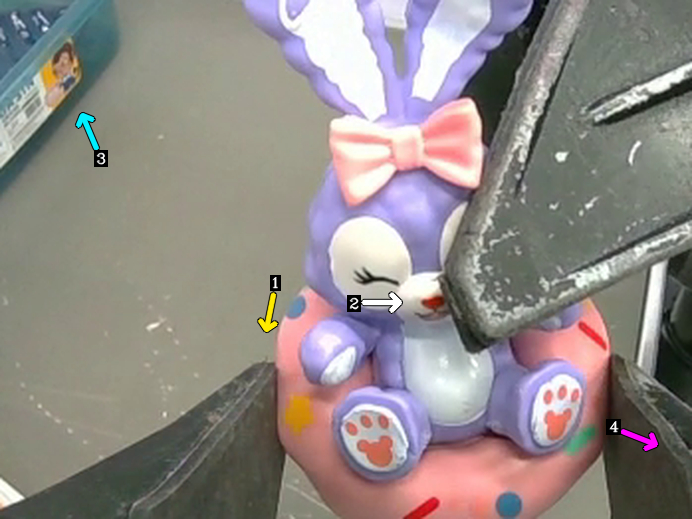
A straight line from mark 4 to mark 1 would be 43 cm long.
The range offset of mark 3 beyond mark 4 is 55 cm.
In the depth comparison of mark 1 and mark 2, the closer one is mark 2.
